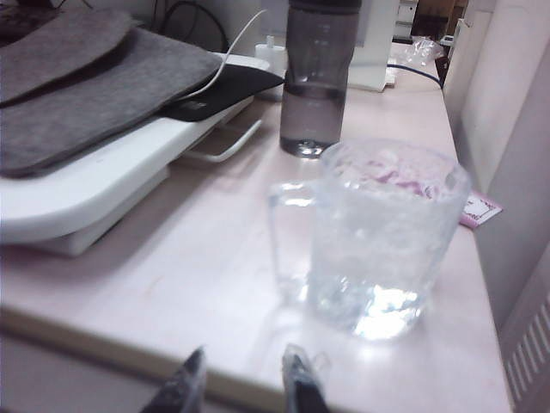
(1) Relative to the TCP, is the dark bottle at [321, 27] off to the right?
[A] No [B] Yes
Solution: B
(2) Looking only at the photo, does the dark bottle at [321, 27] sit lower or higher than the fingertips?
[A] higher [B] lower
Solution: A
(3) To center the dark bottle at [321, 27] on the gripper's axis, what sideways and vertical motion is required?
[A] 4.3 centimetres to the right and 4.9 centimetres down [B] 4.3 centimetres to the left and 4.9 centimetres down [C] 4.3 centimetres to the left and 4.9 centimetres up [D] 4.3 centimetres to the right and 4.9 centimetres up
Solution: D
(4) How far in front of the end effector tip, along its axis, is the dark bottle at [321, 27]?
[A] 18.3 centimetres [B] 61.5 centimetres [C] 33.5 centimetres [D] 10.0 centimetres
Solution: C
